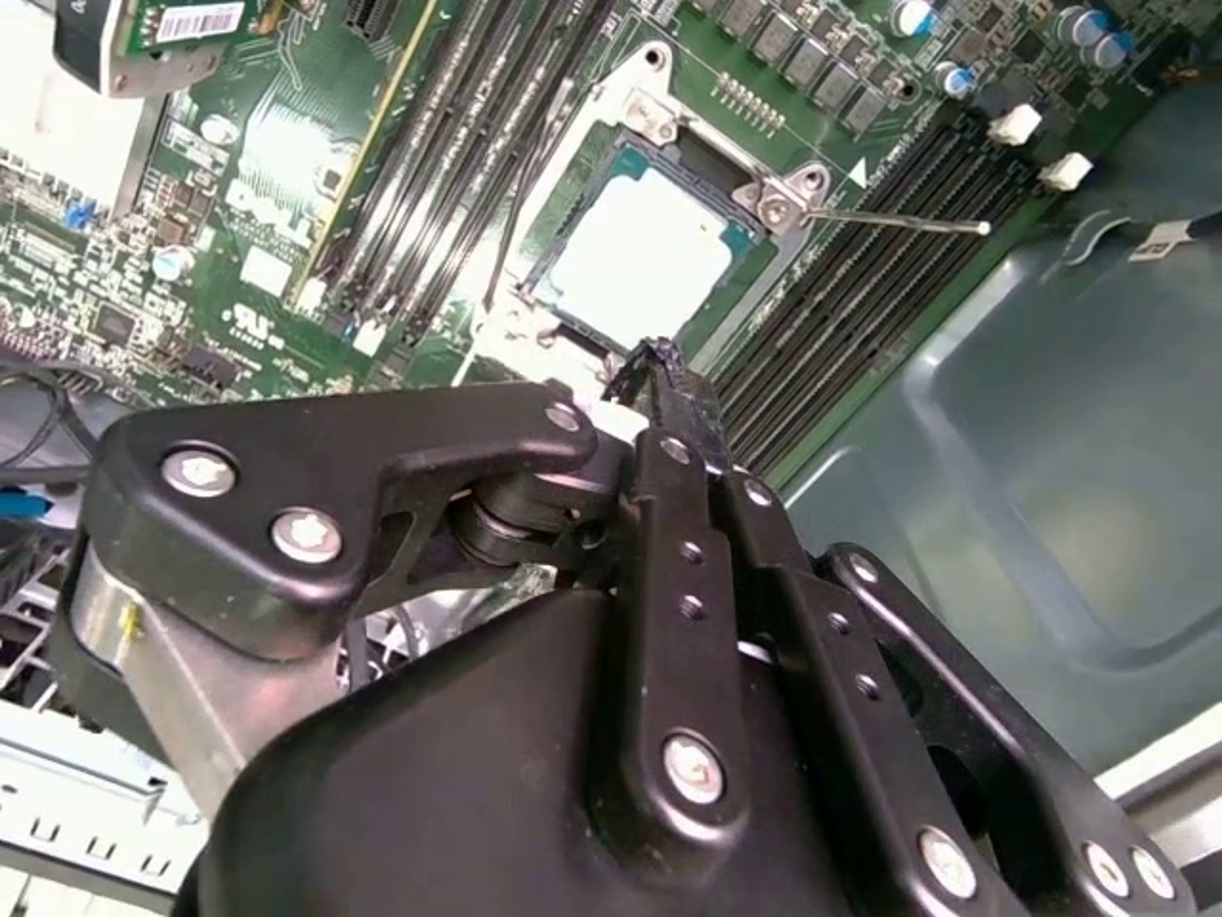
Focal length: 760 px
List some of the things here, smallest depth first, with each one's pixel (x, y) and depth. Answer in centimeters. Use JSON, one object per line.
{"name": "green expansion card", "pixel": [359, 193], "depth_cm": 20.7}
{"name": "black memory slot", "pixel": [842, 321], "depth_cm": 24.0}

